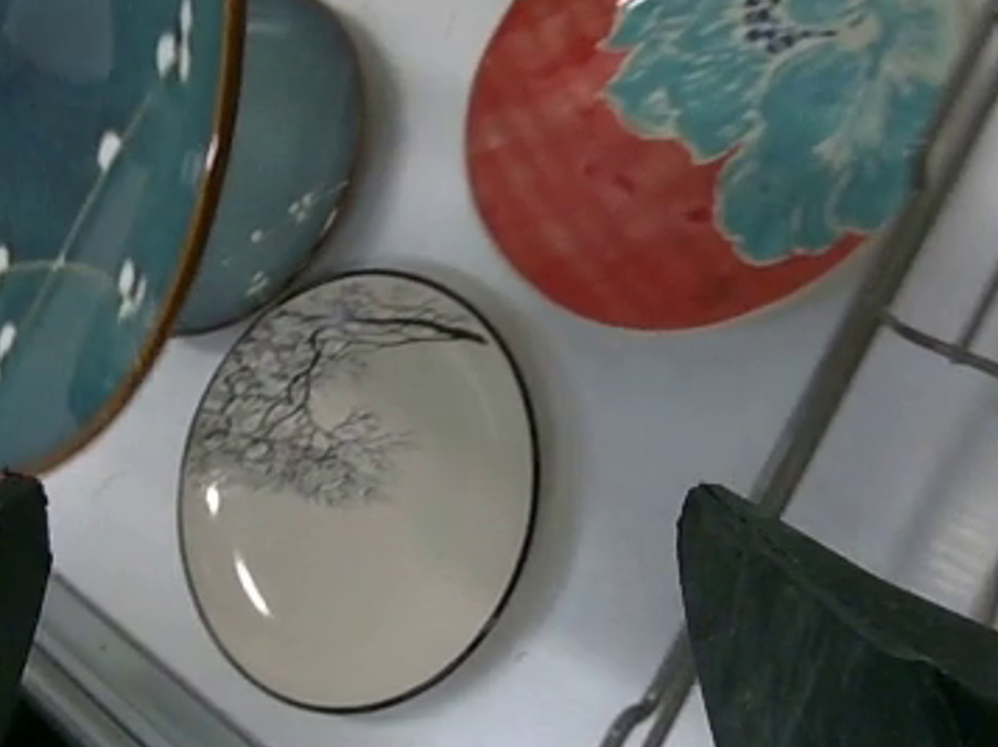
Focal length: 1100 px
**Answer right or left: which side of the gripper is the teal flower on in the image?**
Right

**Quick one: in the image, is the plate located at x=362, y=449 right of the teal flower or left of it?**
Left

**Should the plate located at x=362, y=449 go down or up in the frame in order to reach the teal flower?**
Up

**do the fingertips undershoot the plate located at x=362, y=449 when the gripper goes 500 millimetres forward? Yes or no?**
No

